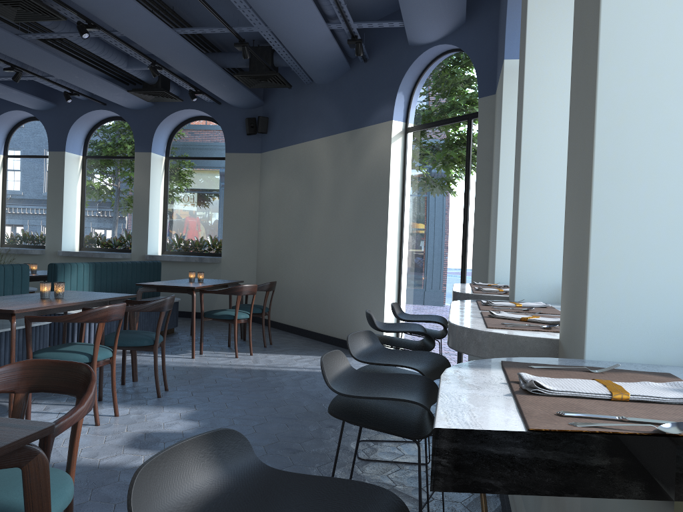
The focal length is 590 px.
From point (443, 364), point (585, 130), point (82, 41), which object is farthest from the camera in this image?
point (82, 41)

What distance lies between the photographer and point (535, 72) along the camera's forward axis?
2.85m

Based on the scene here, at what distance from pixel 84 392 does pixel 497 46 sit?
469 cm

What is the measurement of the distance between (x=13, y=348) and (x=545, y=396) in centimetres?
367

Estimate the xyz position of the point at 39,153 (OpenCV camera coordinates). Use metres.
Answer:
(-5.47, -1.86, 10.70)

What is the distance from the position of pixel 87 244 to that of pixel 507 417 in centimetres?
1081

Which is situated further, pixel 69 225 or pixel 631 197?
pixel 69 225

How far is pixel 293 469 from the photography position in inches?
128

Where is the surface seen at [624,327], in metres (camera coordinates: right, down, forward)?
(0.61, 0.15, 1.27)

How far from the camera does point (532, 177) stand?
2852 mm

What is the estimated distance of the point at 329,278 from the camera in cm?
760

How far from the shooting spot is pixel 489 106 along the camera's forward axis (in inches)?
214

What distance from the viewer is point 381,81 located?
22.3 ft

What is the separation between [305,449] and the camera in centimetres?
357

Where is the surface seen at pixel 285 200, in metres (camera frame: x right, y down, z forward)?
(-0.81, -0.81, 8.63)

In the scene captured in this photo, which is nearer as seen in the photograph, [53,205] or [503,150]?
[503,150]

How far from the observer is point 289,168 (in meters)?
8.56

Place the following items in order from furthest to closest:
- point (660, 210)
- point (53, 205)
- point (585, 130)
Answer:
point (53, 205)
point (585, 130)
point (660, 210)

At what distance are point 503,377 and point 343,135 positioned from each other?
6606mm

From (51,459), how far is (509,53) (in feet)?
13.3

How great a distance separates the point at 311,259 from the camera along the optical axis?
7997 millimetres

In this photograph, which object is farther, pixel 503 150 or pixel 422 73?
pixel 422 73

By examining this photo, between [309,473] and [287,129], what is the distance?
6.28 m
